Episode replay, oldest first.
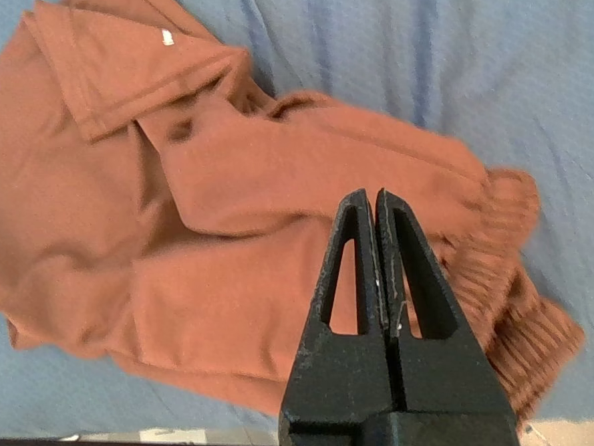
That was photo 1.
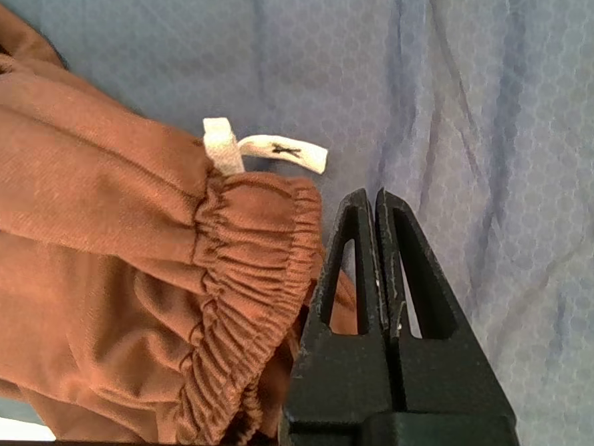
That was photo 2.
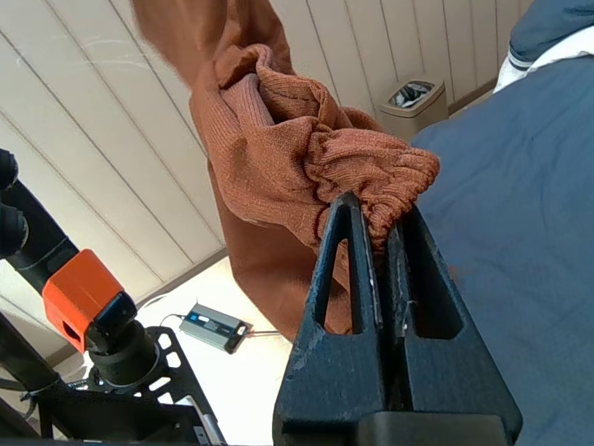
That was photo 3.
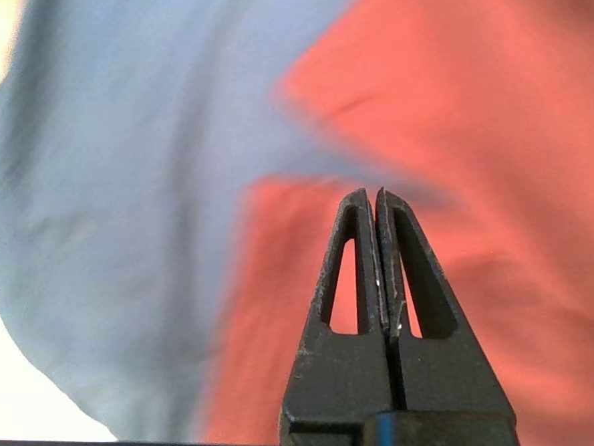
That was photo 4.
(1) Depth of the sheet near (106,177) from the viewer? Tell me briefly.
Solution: It's about 30.8 cm away.
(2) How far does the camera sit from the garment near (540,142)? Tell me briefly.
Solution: 18.6 cm from the camera.
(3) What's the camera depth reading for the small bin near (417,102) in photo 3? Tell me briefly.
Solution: I'd estimate 118.4 cm.
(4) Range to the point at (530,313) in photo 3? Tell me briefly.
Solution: Approximately 52.3 cm.
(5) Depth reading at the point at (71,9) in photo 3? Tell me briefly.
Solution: I'd estimate 104.6 cm.
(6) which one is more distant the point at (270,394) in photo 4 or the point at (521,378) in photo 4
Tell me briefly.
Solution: The point at (270,394) in photo 4 is farther.
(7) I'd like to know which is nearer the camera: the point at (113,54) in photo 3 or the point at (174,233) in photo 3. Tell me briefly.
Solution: The point at (113,54) in photo 3, by the look of it.
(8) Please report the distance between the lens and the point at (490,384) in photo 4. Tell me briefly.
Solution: Roughly 7.1 cm from the viewpoint.
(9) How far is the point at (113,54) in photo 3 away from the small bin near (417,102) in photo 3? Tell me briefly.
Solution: About 81.4 cm apart.
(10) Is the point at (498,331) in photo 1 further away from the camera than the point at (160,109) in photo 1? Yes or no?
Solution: No.
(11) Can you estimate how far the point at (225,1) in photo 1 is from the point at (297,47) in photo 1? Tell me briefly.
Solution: It's about 7.1 cm.
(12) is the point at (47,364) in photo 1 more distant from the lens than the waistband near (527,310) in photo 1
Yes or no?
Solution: Yes.
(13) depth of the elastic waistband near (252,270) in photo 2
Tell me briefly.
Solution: Looks like 15.0 cm.
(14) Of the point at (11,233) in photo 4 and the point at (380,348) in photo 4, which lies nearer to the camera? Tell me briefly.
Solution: The point at (380,348) in photo 4 is closest.
